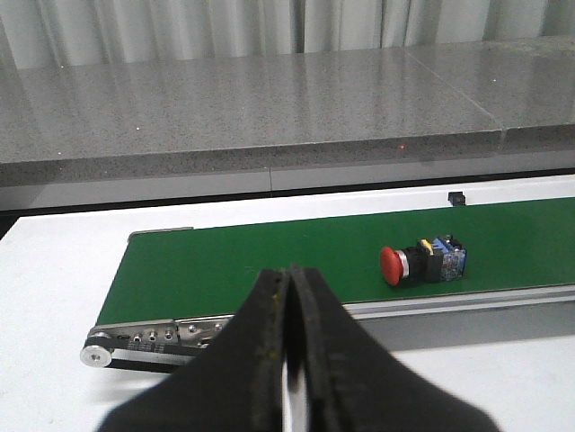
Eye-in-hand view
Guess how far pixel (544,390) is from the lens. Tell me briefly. Somewhere near 16.2 inches.
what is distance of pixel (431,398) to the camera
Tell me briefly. Roughly 2.5 inches from the viewpoint.
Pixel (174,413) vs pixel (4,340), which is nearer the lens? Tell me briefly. Pixel (174,413), I think.
